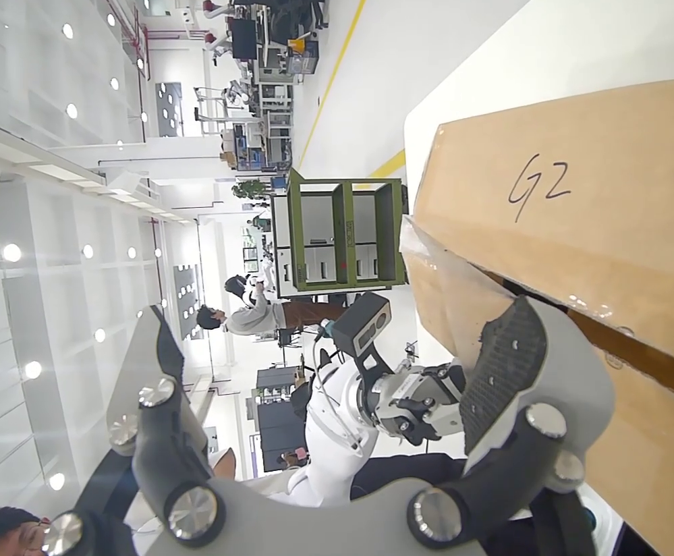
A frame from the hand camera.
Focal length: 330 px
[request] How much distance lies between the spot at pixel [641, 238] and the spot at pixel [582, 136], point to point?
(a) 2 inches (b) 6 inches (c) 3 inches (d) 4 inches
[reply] c
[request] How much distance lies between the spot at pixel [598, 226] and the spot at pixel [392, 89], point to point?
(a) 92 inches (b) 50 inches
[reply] a
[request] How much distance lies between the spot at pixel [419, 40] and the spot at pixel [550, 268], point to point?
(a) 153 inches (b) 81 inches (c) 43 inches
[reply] b
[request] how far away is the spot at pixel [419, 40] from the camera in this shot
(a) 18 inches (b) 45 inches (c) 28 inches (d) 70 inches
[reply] d
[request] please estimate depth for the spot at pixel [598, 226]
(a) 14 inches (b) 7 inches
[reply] b
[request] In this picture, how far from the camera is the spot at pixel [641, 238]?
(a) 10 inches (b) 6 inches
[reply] b
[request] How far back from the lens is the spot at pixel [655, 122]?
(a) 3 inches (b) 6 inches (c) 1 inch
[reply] b
